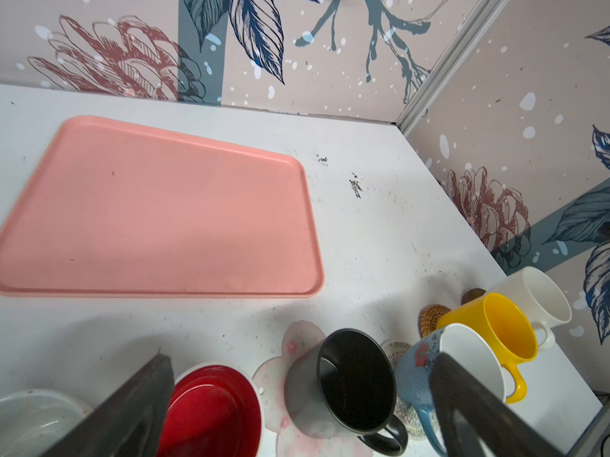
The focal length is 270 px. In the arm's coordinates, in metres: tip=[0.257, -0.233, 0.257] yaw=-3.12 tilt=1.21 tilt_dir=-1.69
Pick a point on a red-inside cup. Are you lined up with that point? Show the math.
Red-inside cup: at (214, 421)
Where the gripper would land, going straight down: (210, 429)
Offset right in the picture ≈ 0.002 m
Offset up in the picture ≈ 0.006 m
Picture right, in the arm's axes = (cos(yaw), sin(yaw)) = (cos(-3.12), sin(-3.12)) = (-1.000, -0.022)
Picture up, in the arm's axes = (-sin(yaw), cos(yaw)) = (0.022, -1.000)
Move = offset right × picture right + offset up × picture up = 0.002 × (-1.000, -0.022) + 0.006 × (0.022, -1.000) = (-0.002, -0.006) m
Goal = tip + move = (0.257, -0.233) + (-0.002, -0.006) = (0.255, -0.239) m
Distance to move = √((-0.002)² + (-0.006)²) = 0.006 m
Lined up (within 0.02 m)? 0.006 < 0.02, so yes
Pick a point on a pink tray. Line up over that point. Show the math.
Pink tray: at (147, 211)
Where the gripper would land, going straight down: (210, 429)
Offset right in the picture ≈ -0.129 m
Offset up in the picture ≈ 0.223 m
Picture right, in the arm's axes = (cos(yaw), sin(yaw)) = (cos(-3.12), sin(-3.12)) = (-1.000, -0.022)
Picture up, in the arm's axes = (-sin(yaw), cos(yaw)) = (0.022, -1.000)
Move = offset right × picture right + offset up × picture up = -0.129 × (-1.000, -0.022) + 0.223 × (0.022, -1.000) = (0.134, -0.220) m
Goal = tip + move = (0.257, -0.233) + (0.134, -0.220) = (0.391, -0.453) m
Distance to move = √(0.134² + (-0.220)²) = 0.258 m
Lined up already (within 0.02 m)? 0.258 ≥ 0.02, so no
